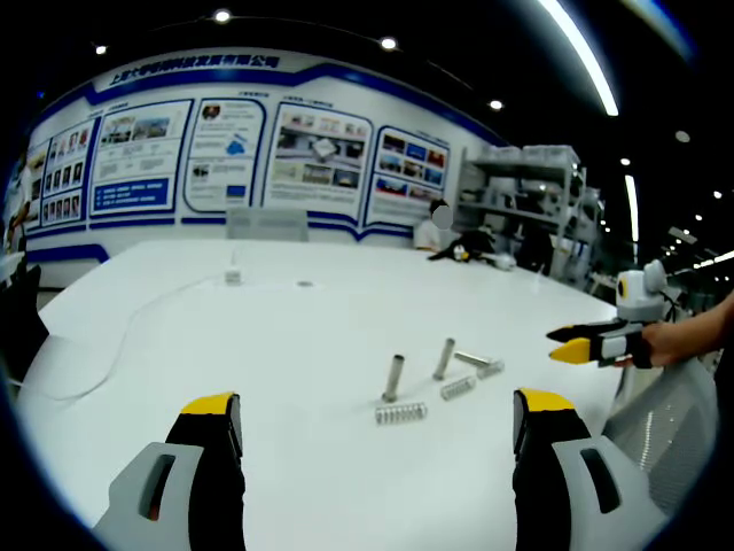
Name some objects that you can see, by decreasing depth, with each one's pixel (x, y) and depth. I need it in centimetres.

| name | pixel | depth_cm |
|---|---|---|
| small white box | [489, 153] | 244.1 |
| small white box | [512, 153] | 213.6 |
| small white box | [531, 154] | 192.1 |
| small white box | [564, 156] | 155.9 |
| metal storage shelf | [567, 176] | 152.8 |
| grey mesh chair | [241, 222] | 98.1 |
| small white box | [232, 276] | 45.2 |
| metal cylindrical pin | [477, 362] | 33.6 |
| metal spring | [494, 366] | 32.9 |
| metal cylindrical pin | [438, 374] | 29.2 |
| metal spring | [450, 392] | 26.1 |
| metal cylindrical pin | [390, 394] | 24.3 |
| metal spring | [390, 414] | 21.6 |

